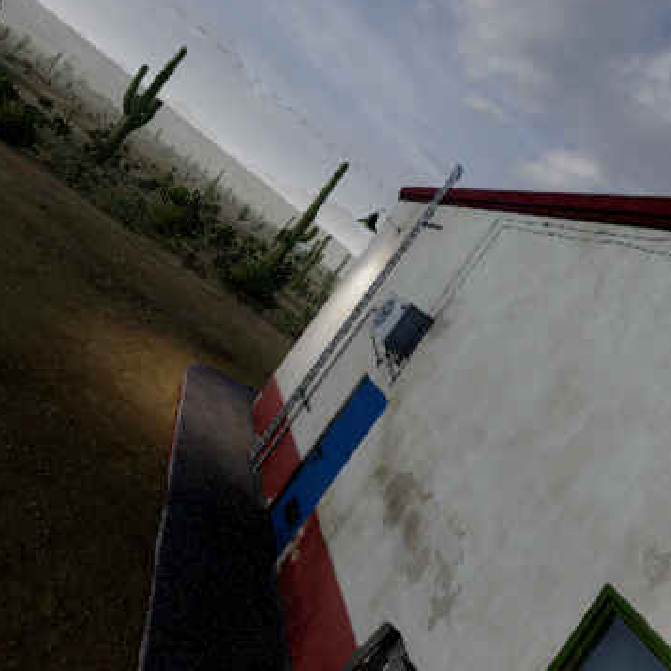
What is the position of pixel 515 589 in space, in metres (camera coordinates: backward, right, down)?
(-3.97, 1.15, 1.57)

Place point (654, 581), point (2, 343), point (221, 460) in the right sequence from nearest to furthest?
1. point (654, 581)
2. point (2, 343)
3. point (221, 460)

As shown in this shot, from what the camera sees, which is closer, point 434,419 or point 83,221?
point 434,419

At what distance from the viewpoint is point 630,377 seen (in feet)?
13.2

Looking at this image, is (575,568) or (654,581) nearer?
(654,581)

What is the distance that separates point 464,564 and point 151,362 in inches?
288

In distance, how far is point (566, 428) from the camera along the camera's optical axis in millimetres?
4305

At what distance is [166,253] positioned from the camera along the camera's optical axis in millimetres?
23459

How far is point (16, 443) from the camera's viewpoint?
19.6 feet

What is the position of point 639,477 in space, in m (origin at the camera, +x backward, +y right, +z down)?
(-3.59, 1.80, 0.82)

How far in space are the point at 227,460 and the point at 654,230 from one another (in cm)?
632

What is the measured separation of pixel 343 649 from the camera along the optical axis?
516 cm

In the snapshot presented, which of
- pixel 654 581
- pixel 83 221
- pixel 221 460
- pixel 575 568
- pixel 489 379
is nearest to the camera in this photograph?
pixel 654 581

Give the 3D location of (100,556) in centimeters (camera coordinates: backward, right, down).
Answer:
(-535, -192, 178)

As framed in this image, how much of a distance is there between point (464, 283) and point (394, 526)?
9.36 feet

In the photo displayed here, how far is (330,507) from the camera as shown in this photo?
6.67m

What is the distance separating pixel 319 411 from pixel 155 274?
10034 millimetres

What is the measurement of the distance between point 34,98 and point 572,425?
80051 mm

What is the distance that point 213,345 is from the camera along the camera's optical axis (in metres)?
14.0

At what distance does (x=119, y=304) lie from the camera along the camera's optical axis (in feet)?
39.7

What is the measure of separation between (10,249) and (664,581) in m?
10.7

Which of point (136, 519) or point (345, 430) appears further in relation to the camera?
point (345, 430)

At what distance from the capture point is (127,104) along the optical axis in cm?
3752
